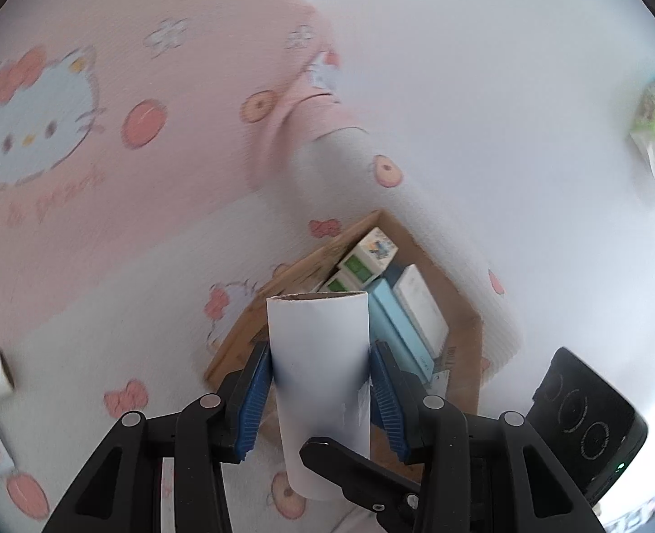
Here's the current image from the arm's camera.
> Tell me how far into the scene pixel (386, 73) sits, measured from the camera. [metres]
0.465 m.
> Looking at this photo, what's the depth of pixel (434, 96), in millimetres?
455 mm.
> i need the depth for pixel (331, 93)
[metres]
0.460 m.
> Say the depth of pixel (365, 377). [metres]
0.111 m.
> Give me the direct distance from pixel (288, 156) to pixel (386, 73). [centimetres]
27.7 cm.
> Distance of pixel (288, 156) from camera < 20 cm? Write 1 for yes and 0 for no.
0
